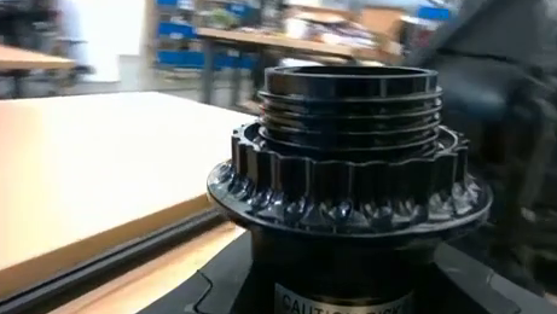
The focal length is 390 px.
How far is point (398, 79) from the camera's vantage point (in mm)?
68

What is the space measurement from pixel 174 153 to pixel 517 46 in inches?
22.87

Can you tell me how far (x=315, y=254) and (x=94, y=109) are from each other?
3.202 ft

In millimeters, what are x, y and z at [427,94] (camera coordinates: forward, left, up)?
(71, -27, 11)

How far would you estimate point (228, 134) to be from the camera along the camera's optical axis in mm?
829

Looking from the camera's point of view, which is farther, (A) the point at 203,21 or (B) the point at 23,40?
(A) the point at 203,21

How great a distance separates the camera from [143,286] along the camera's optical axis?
349mm

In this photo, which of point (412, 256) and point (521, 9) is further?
point (521, 9)

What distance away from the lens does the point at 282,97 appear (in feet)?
0.241

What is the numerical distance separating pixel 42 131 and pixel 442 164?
815 mm

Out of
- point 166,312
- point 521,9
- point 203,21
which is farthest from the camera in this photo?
point 203,21

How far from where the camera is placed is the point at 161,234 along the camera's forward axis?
421 mm

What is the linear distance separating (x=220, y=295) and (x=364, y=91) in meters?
0.042

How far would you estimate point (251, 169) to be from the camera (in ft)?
0.244

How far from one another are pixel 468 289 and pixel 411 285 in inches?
0.50

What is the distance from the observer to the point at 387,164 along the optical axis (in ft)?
0.216

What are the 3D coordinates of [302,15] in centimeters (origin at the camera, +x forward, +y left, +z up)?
(245.0, -15.3, 87.8)

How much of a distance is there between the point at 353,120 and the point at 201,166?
0.581 m

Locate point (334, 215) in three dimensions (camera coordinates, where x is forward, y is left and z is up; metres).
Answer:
(0.065, -0.009, -0.010)

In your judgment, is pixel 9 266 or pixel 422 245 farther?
pixel 9 266

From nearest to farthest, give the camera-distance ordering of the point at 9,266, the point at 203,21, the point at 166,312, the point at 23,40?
the point at 166,312 < the point at 9,266 < the point at 23,40 < the point at 203,21

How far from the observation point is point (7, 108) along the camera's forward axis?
87.8 cm

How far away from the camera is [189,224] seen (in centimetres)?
45.1
